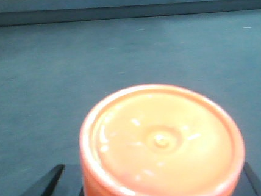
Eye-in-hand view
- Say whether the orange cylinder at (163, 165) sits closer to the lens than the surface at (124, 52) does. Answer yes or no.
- yes
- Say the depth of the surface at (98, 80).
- around 70.6 centimeters
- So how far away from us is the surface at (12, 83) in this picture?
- around 71.1 centimeters
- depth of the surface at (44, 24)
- around 93.2 centimeters
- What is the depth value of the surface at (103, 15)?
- around 93.1 centimeters
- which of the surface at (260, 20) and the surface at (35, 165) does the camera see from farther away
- the surface at (260, 20)
